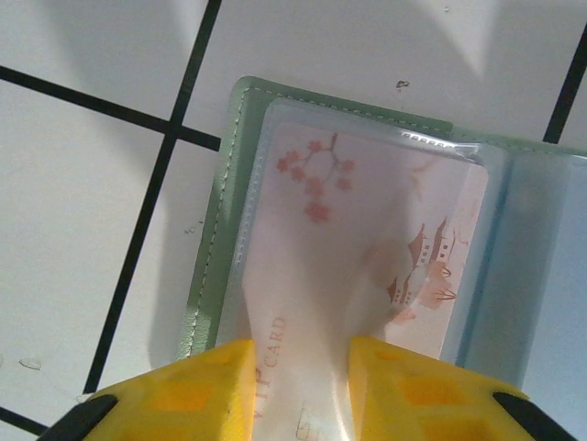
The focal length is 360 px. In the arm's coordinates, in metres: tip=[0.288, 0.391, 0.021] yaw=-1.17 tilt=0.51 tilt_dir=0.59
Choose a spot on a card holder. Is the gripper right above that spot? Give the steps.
Card holder: at (214, 229)
Where the gripper would land: (301, 357)
Gap right in the picture ≈ -0.025 m
Gap up in the picture ≈ 0.035 m
Picture right, in the arm's axes = (cos(yaw), sin(yaw)) = (cos(-1.17), sin(-1.17)) = (0.390, -0.921)
Picture up, in the arm's axes = (-sin(yaw), cos(yaw)) = (0.921, 0.390)
Move = gap right × picture right + gap up × picture up = -0.025 × (0.390, -0.921) + 0.035 × (0.921, 0.390) = (0.022, 0.037) m
Target = tip + move = (0.288, 0.391) + (0.022, 0.037) = (0.310, 0.428) m
Distance to move = √(0.022² + 0.037²) = 0.043 m
Lined up (within 0.02 m)? 0.043 ≥ 0.02, so no
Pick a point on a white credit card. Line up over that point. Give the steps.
White credit card: at (367, 211)
Where the gripper would land: (301, 357)
Gap right in the picture ≈ 0.017 m
Gap up in the picture ≈ 0.037 m
Picture right, in the arm's axes = (cos(yaw), sin(yaw)) = (cos(-1.17), sin(-1.17)) = (0.390, -0.921)
Picture up, in the arm's axes = (-sin(yaw), cos(yaw)) = (0.921, 0.390)
Move = gap right × picture right + gap up × picture up = 0.017 × (0.390, -0.921) + 0.037 × (0.921, 0.390) = (0.041, -0.001) m
Target = tip + move = (0.288, 0.391) + (0.041, -0.001) = (0.329, 0.390) m
Distance to move = √(0.041² + (-0.001)²) = 0.041 m
Lined up already (within 0.02 m)? 0.041 ≥ 0.02, so no
